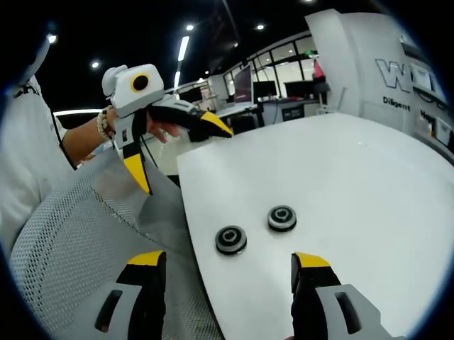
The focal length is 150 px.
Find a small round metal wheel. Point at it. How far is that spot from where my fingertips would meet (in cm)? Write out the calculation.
Where the fingertips would meet: pixel (233, 248), depth ≈ 12.5 cm
Small round metal wheel: pixel (230, 240), depth ≈ 17.9 cm
Forward = object depth − fingertip depth = 17.9 − 12.5 = 5.4 cm
Right of the fingertips ≈ -0.2 cm
Down from the fingertips ≈ 1.4 cm
Straight-line distance = √(forward² + right² + down²) = √(5.4² + (-0.2)² + 1.4²) = 5.6 cm
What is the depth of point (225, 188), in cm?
32.2
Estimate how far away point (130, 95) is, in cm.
14.0
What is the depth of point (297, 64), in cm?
245.5
